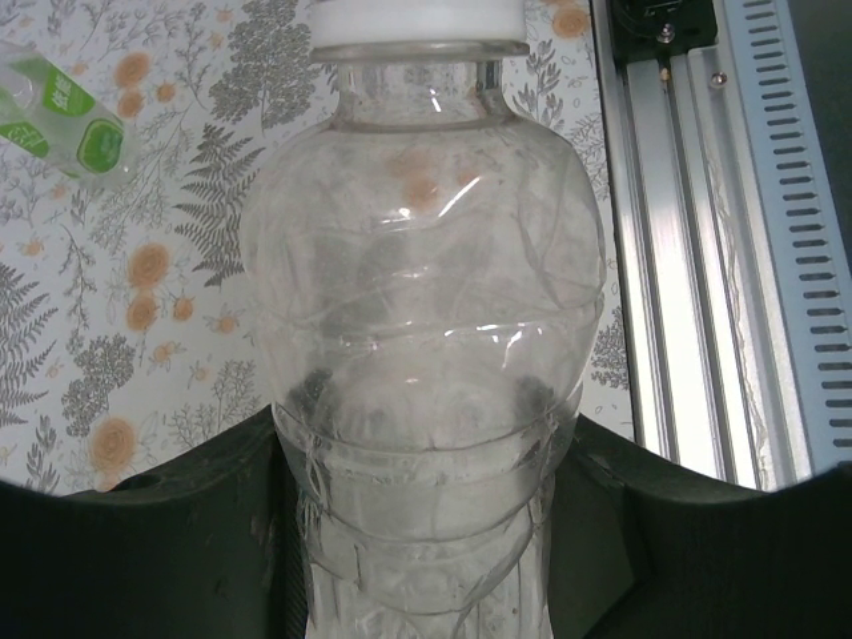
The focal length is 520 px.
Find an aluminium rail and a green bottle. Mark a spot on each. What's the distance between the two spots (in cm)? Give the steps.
Aluminium rail: pixel (692, 265), depth ≈ 33.7 cm
Green bottle: pixel (61, 115), depth ≈ 39.4 cm
Offset in the image plane ≈ 46.7 cm
Depth offset = 39.4 - 33.7 = 5.7 cm
Straight-line distance = √(offset in the image plane² + depth offset²) = √(46.7² + 5.7²) = 47.0 cm
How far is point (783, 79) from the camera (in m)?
0.36
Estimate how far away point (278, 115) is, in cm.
44.7
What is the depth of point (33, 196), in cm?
48.9
